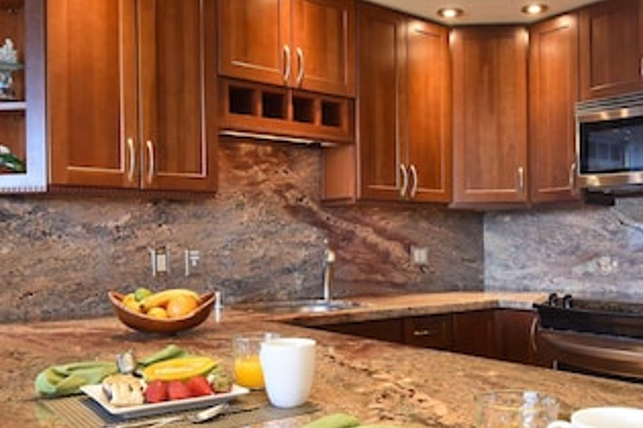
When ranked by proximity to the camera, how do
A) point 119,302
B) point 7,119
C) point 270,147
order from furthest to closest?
point 270,147 → point 7,119 → point 119,302

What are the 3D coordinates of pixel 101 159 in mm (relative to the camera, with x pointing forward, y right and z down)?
(2572, -796, -193)

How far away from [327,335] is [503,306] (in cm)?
151

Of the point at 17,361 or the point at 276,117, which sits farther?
the point at 276,117

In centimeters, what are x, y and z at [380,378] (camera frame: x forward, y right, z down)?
(137, 13, 35)

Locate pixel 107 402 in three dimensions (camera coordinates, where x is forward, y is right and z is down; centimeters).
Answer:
(115, -35, 32)

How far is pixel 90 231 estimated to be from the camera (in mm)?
2850

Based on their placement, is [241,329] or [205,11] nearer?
[241,329]

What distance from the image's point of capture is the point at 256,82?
9.79 feet

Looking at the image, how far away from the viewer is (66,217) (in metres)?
2.80

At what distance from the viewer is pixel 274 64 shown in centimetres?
302

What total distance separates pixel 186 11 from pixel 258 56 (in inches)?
13.5

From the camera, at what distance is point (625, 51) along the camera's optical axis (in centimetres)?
305

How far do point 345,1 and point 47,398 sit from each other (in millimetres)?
2490

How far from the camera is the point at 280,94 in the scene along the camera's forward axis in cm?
312

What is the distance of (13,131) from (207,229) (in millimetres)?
855

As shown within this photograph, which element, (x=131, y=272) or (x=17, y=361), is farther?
(x=131, y=272)

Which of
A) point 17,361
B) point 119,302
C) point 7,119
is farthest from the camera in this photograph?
point 7,119

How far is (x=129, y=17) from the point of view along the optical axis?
2645mm

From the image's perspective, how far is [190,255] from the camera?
3.07 meters

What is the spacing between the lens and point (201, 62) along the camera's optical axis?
2828mm

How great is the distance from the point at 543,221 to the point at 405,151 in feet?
3.30

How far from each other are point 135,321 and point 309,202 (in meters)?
1.51
